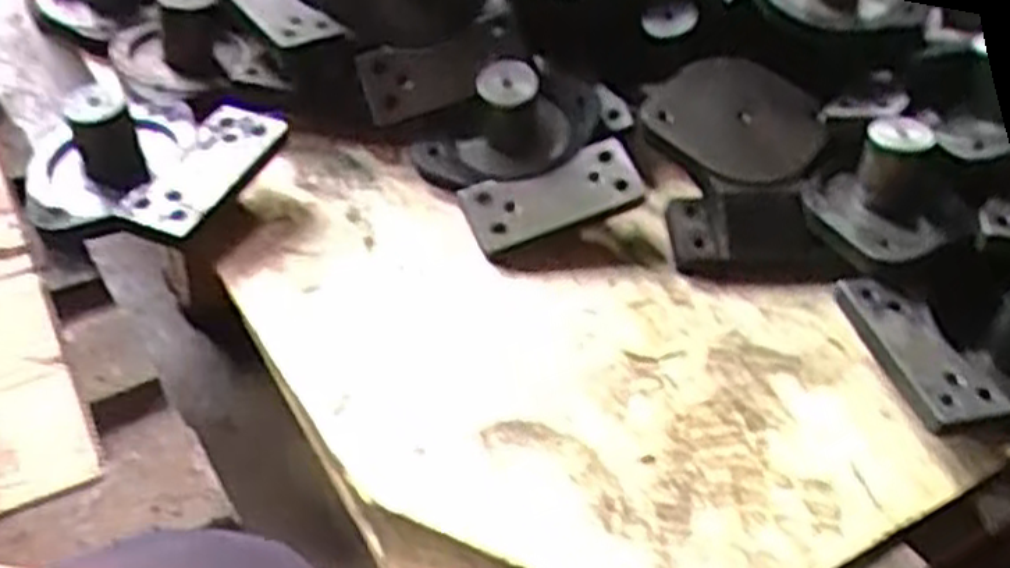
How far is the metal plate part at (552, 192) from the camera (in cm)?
81.8
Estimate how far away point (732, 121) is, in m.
0.85
